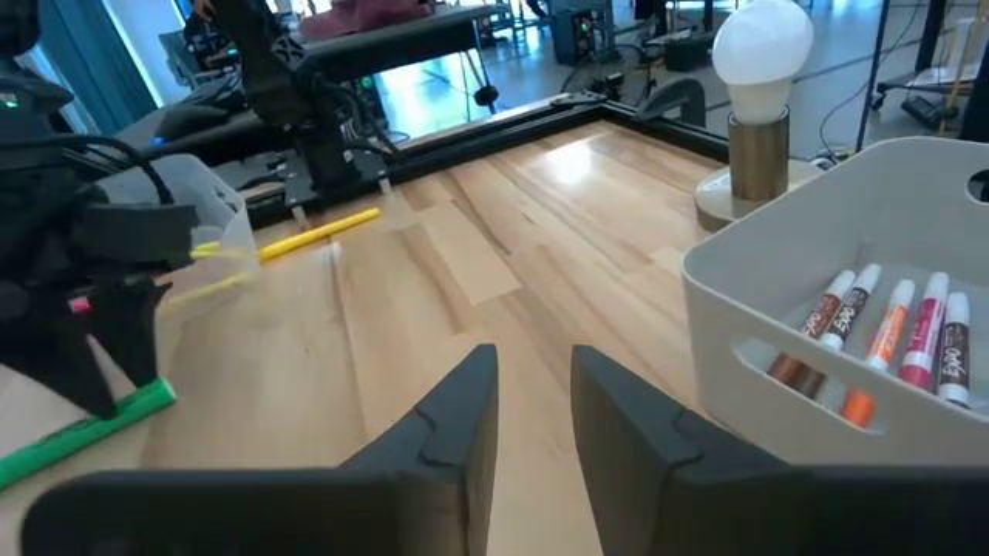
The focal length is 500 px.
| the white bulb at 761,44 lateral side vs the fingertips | right |
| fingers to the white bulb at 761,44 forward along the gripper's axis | 10.0 in |
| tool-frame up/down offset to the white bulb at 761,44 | up by 3.4 in |
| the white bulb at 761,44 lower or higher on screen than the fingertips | higher |
